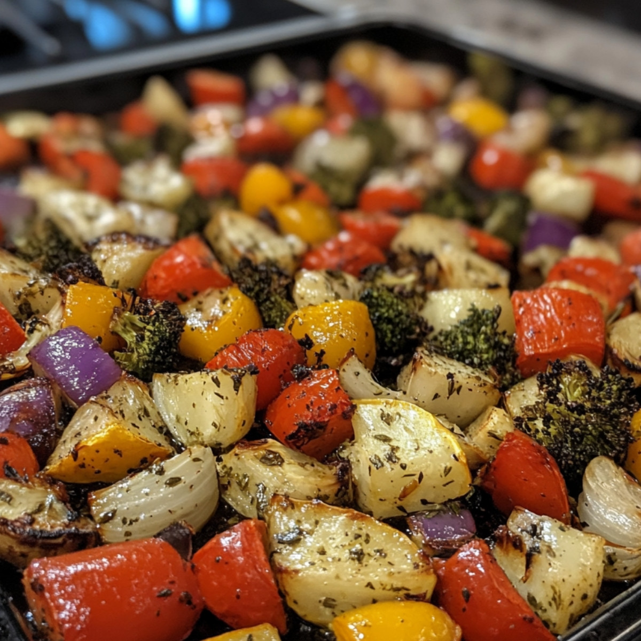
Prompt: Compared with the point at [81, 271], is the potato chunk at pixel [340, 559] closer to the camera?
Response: Yep

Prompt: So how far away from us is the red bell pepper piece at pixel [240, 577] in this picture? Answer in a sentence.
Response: I'd estimate 31.0 centimetres.

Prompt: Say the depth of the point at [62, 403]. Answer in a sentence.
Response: Its depth is about 35.2 centimetres.

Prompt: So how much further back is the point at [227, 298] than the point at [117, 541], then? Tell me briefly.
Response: Something like 6.4 centimetres.

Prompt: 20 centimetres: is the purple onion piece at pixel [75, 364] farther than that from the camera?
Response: Yep

